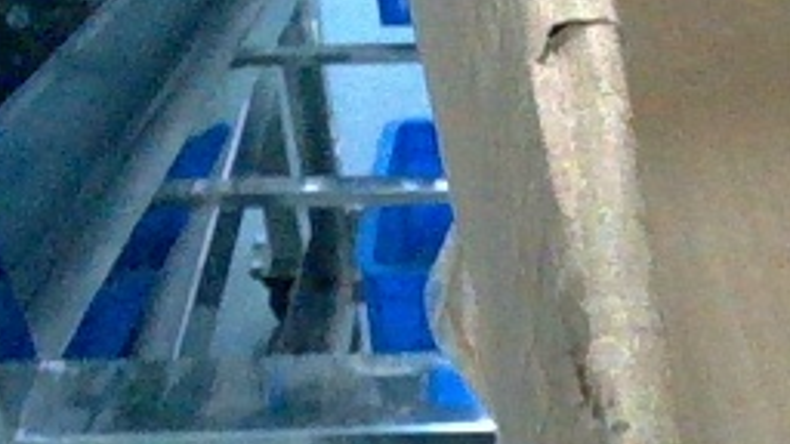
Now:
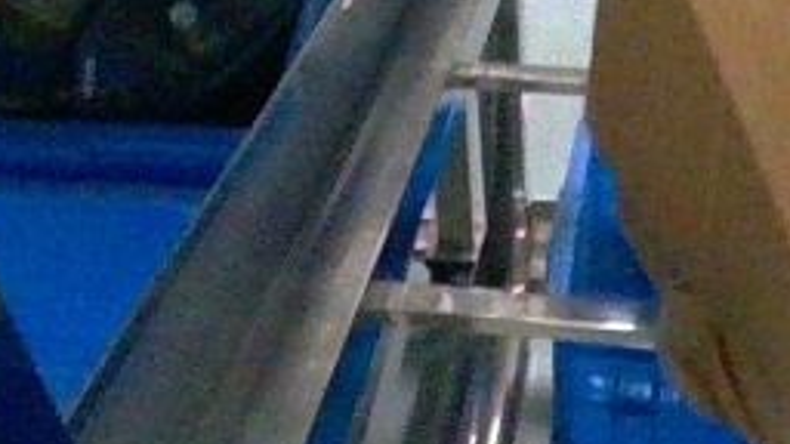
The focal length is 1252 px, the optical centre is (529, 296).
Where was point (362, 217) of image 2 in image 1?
[168, 127]
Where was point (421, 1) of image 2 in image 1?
[223, 2]
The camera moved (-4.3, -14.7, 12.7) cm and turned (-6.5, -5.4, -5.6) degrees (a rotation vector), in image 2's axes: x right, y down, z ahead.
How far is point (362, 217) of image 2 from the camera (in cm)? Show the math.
In image 1: (168, 127)
Lens distortion: small
Without the rotation = (168, 127) rotated by (6.5, 5.4, 5.6) degrees = (311, -44)
Shift in y = -44 - 217 = -261 px
Pixels from centre = -44 - 296 = -340 px
Depth = (focal length * move down - pixels from centre * move ahead) / shift = (1252 * (-14.7) - (-340) * 12.7) / (-261) = (-18404.4 - (-4318)) / (-261) = -14086.4 / (-261) = 54.0 cm
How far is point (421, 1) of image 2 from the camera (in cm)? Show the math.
In image 1: (223, 2)
Lens distortion: small
Without the rotation = (223, 2) rotated by (6.5, 5.4, 5.6) degrees = (375, -169)
Shift in y = -169 - 1 = -170 px
Pixels from centre = -169 - 296 = -465 px
Depth = (focal length * move down - pixels from centre * move ahead) / shift = (1252 * (-14.7) - (-465) * 12.7) / (-170) = (-18404.4 - (-5905.5)) / (-170) = -12498.9 / (-170) = 73.5 cm
